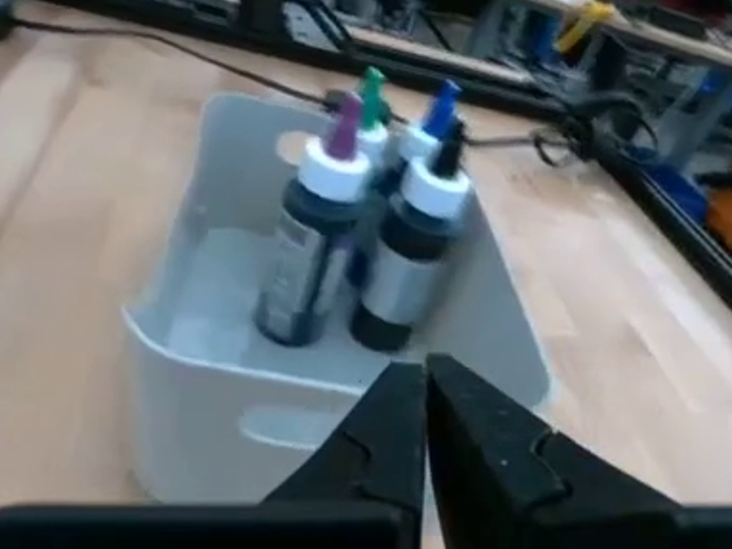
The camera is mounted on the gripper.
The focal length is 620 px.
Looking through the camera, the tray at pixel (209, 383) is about 174 mm away.
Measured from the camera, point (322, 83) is 595 mm away.
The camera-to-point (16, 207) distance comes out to 322 mm.
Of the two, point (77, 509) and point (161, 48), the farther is point (161, 48).
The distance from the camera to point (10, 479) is 210 mm.
